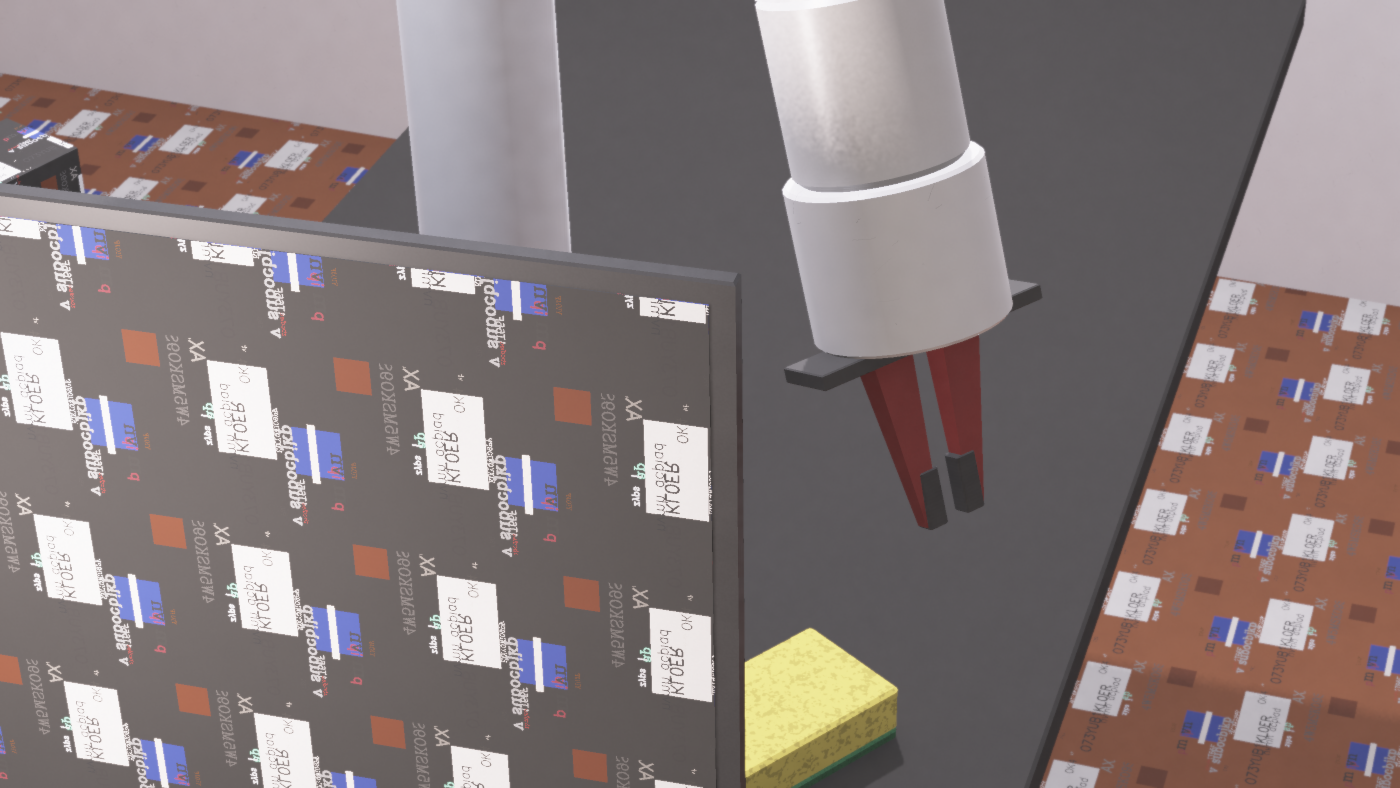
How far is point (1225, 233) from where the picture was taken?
1.894 meters

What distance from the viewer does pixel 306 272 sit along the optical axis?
0.922 metres

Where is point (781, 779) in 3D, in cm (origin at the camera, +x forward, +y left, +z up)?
(138.5, -4.1, -19.5)

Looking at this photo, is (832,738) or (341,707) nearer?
(341,707)

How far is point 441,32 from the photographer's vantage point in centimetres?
112.8

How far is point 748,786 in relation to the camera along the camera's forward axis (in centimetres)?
136.9

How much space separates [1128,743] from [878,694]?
1.519 m

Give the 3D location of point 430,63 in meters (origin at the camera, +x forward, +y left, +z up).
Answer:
(1.139, 0.112, 0.137)

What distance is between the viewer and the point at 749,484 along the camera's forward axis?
163.4 cm

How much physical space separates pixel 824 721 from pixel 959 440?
0.411 meters

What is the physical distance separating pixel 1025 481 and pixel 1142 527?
160.4 centimetres

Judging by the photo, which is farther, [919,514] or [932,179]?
[919,514]

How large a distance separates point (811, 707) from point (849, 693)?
0.023 meters

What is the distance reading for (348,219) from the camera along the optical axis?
1914 mm

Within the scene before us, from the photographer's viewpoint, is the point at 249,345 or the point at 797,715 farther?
the point at 797,715

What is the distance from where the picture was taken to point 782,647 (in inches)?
57.04

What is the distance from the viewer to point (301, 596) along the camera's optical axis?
100.1cm

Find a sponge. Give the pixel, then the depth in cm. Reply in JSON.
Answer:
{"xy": [811, 712], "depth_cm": 140.3}
